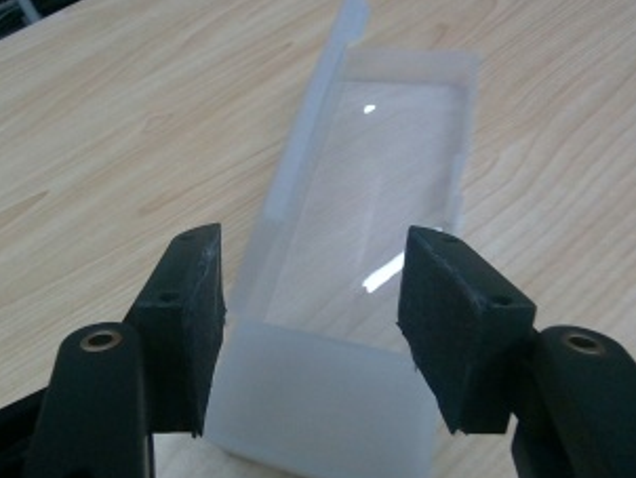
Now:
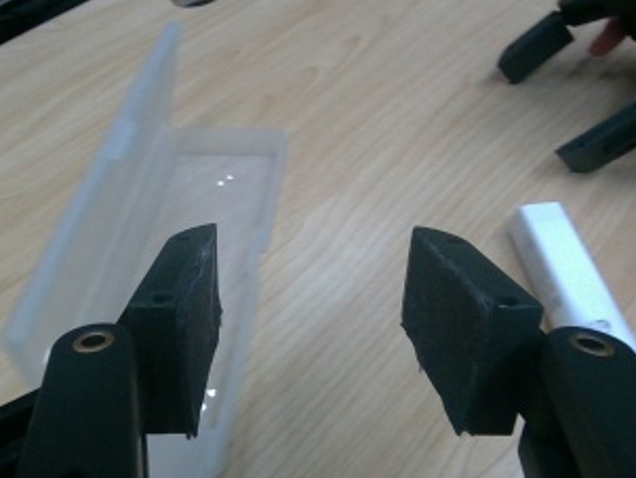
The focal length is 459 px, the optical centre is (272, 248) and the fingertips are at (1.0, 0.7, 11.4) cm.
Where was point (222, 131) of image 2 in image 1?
[399, 55]
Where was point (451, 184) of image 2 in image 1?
out of view
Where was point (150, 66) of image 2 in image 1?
out of view
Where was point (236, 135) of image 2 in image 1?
[415, 61]
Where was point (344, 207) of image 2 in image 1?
[547, 144]
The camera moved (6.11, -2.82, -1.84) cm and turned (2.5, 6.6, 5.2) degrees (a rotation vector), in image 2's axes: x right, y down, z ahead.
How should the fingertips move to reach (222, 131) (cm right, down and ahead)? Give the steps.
Same point in image 1: (399, 55)
Lens distortion: small
Corrected for the turn = (399, 55) rotated by (-2.5, -6.6, -5.2) degrees = (326, 74)
Shift in x = 326 − 222 = 104 px
Pixels from centre = 326 − 272 = 54 px
Depth = (focal length × move right − pixels from centre × move ahead) ÷ shift = (459 × 6.11 − 54 × (-1.84)) ÷ 104 = (2804.49 − (-99.36)) ÷ 104 = 2903.85 ÷ 104 = 27.9 cm
Right of the camera = (x − centre x) × depth ÷ focal length = (222 − 272) × 27.9 ÷ 459 = -3.0 cm
Down from the camera = (y − centre y) × depth ÷ focal length = (131 − 248) × 27.9 ÷ 459 = -7.1 cm
From the fingertips = (right, down, depth) − fingertips = (-3.0, -7.1, 27.9) − (1.0, 0.7, 11.4) = (-4.0, -7.8, 16.5) cm
Between the fingers? no
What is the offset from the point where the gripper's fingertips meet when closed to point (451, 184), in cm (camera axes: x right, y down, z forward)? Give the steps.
Same point in image 1: out of view, so can't triangulate
Depth ≈ 25.2 cm
Right of the camera = (x − centre x) × depth ÷ focal length = (451 − 272) × 25.2 ÷ 459 = 9.8 cm
Down from the camera = (y − centre y) × depth ÷ focal length = (184 − 248) × 25.2 ÷ 459 = -3.5 cm
From the fingertips = (right, down, depth) − fingertips = (9.8, -3.5, 25.2) − (1.0, 0.7, 11.4) = (8.8, -4.2, 13.8) cm
Between the fingers? no
